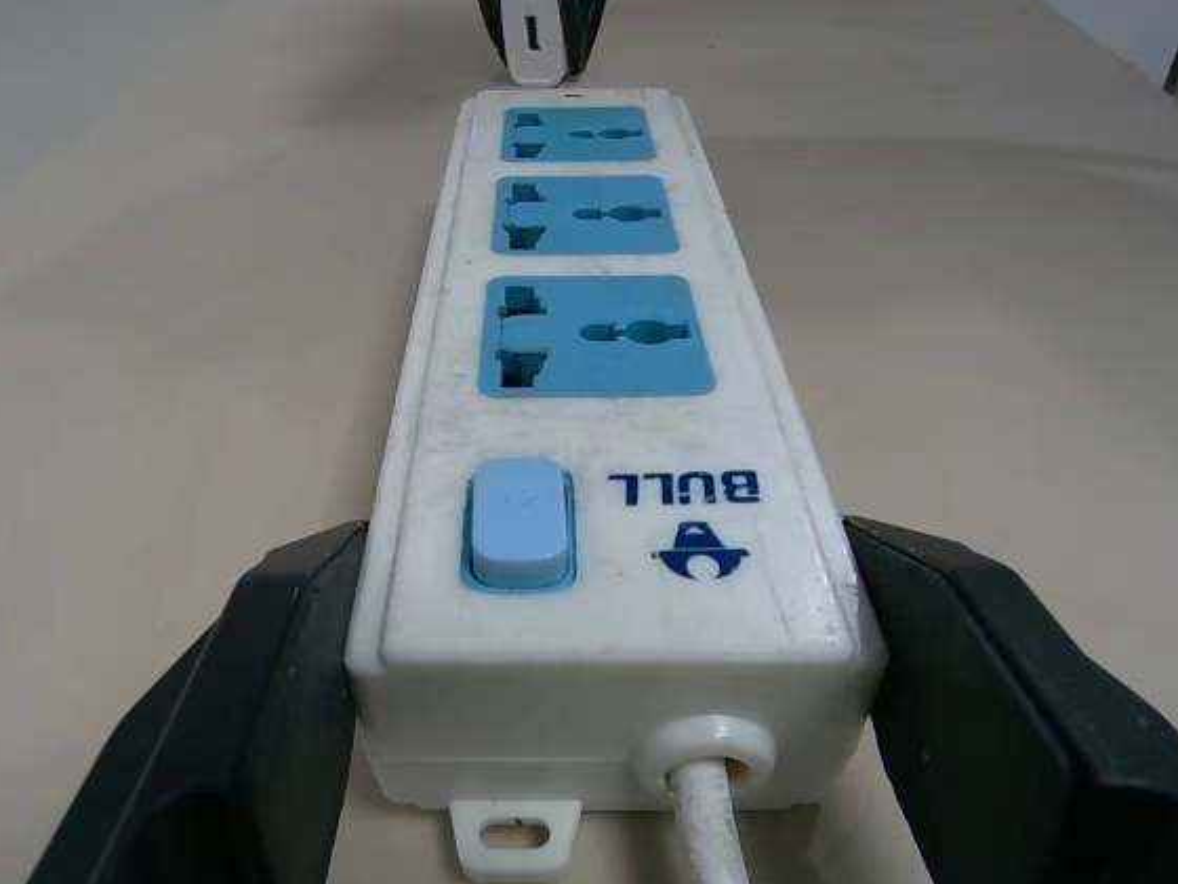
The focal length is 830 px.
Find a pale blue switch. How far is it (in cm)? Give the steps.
Pixel: (516, 523)
Opposite edges: (463, 524), (573, 524)
Size in pixels = 573 - 463 = 110 px
True size ≈ 1.2 cm
Distance from the camera = focal length × true size / size in pixels = 830 × 1.2 / 110 = 9.1 cm
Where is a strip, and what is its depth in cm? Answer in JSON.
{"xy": [615, 382], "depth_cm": 11.1}
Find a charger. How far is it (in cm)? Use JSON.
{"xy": [539, 34], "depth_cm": 20.9}
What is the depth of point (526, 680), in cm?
8.2
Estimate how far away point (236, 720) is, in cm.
6.3
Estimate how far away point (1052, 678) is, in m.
0.063
